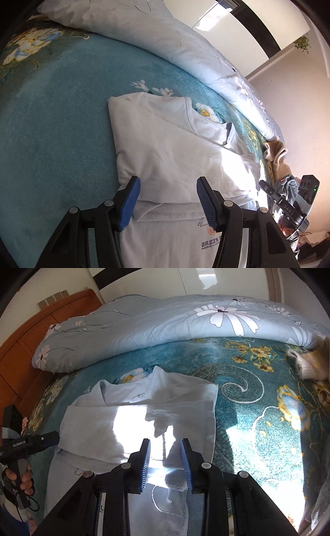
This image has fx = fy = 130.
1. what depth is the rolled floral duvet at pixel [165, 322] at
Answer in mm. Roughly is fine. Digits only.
299
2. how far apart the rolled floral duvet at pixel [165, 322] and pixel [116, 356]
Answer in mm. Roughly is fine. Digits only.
208
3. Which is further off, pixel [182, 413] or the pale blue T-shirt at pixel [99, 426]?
pale blue T-shirt at pixel [99, 426]
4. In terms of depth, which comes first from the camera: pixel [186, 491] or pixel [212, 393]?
pixel [186, 491]
